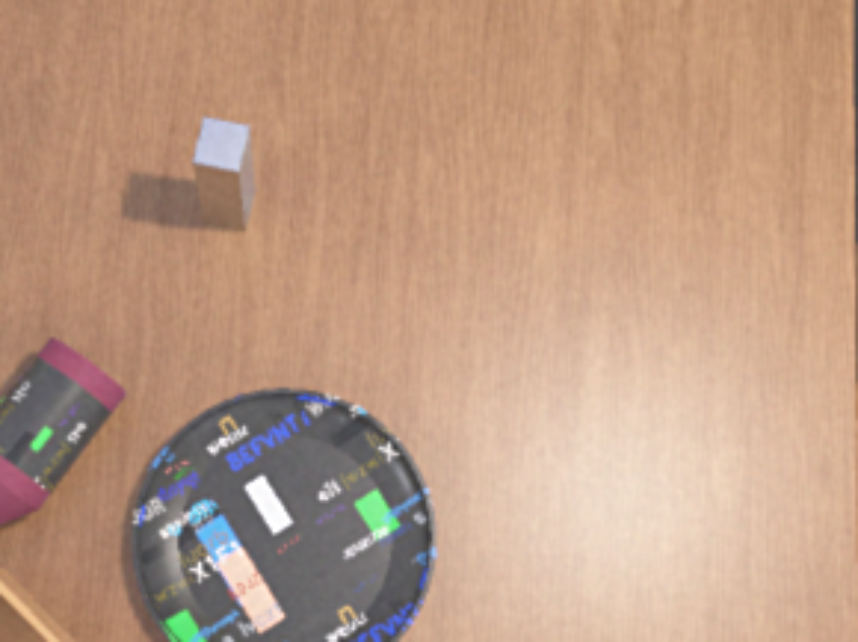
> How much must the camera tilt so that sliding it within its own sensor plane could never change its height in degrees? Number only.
16
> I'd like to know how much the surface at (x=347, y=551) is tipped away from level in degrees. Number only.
0
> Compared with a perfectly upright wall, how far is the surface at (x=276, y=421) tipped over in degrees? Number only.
67
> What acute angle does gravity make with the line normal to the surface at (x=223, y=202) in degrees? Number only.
90
